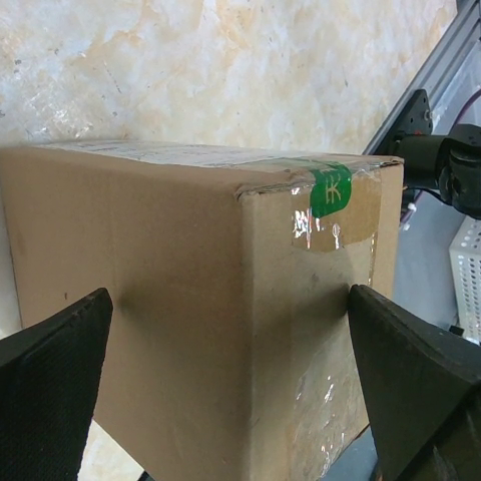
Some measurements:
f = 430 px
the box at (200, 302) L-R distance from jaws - Left by 0.8cm.
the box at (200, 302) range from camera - 11.9cm.
